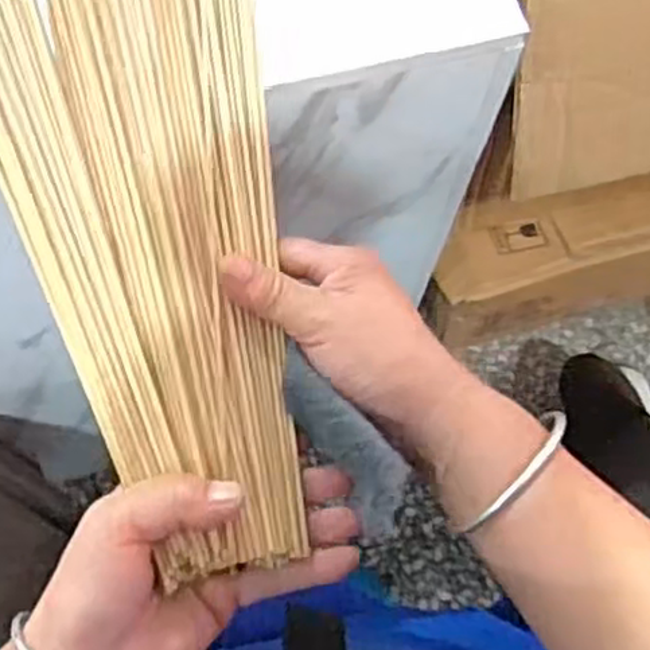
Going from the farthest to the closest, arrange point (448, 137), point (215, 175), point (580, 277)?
point (580, 277), point (448, 137), point (215, 175)

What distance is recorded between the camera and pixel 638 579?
1.132 feet

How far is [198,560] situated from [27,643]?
0.237 feet

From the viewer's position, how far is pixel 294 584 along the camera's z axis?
403 millimetres

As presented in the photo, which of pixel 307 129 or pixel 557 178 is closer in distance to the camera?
pixel 307 129

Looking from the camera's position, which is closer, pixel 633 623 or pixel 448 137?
pixel 633 623

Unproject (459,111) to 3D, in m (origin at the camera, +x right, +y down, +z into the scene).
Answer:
(0.079, -0.127, 0.518)

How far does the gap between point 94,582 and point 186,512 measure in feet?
0.144

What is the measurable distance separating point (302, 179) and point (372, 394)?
0.651 ft

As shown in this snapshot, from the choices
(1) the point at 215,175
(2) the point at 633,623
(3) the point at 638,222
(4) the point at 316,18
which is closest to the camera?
(2) the point at 633,623

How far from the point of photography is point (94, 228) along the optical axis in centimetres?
40.1

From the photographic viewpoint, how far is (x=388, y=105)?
0.490m

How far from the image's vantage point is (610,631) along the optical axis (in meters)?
0.344

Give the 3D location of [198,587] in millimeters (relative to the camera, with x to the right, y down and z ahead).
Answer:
(-55, 111, 393)

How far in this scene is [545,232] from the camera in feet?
2.752

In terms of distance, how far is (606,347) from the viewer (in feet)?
3.803

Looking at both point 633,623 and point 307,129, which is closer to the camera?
point 633,623

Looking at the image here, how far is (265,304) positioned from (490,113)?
220mm

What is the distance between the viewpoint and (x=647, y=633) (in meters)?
0.335

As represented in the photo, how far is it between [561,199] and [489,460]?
1.682 feet

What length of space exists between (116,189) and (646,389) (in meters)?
0.904

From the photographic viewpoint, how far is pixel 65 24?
41.5 cm

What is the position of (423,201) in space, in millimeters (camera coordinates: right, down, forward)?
(69, -88, 623)
